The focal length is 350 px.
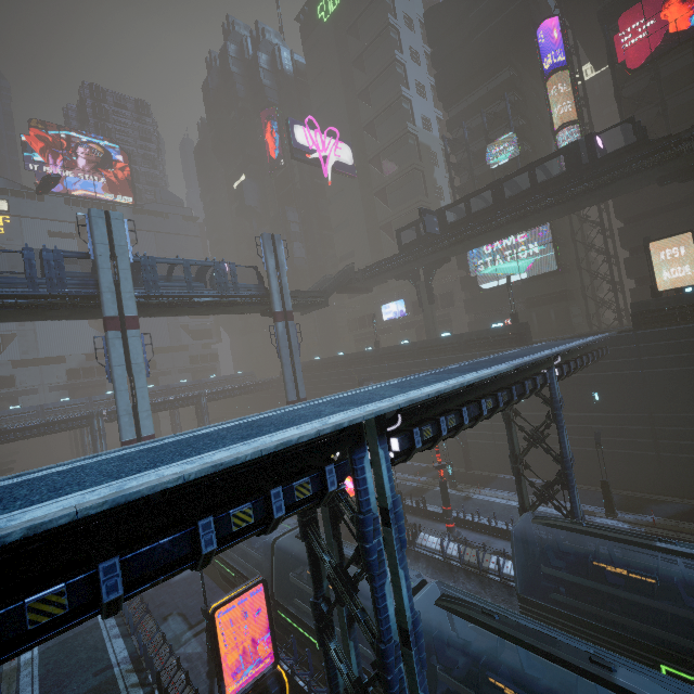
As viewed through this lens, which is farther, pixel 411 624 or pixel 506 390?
pixel 506 390

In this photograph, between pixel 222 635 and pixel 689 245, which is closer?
pixel 222 635

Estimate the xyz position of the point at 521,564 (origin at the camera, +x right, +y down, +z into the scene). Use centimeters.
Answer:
(779, 973, 1552)

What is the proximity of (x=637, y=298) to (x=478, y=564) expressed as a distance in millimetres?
29504

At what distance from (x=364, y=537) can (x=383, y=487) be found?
1.20 meters

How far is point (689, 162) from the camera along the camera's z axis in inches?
965

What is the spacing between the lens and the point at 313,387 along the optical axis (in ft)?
178

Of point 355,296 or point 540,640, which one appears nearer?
point 540,640

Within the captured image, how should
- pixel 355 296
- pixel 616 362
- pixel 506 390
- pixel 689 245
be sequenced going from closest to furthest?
1. pixel 506 390
2. pixel 616 362
3. pixel 689 245
4. pixel 355 296

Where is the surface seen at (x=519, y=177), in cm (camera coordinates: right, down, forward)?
(1907, -1871, 3825)

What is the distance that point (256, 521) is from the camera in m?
6.63

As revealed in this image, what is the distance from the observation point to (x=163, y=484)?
488 centimetres

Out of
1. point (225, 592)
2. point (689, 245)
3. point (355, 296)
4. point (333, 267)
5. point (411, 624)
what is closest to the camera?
point (411, 624)

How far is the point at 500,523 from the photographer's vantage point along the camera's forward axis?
24875 millimetres

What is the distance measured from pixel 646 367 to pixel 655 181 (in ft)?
48.6

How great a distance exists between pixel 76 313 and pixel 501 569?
33.8 meters

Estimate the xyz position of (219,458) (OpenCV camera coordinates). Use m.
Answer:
(-2.17, 1.90, 5.92)

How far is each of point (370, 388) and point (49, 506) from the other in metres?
10.1

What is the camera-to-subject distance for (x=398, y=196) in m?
58.2

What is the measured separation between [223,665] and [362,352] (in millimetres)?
34664

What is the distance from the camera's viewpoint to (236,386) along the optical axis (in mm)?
58438

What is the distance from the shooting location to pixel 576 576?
14.0 m

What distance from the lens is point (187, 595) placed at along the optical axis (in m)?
22.4
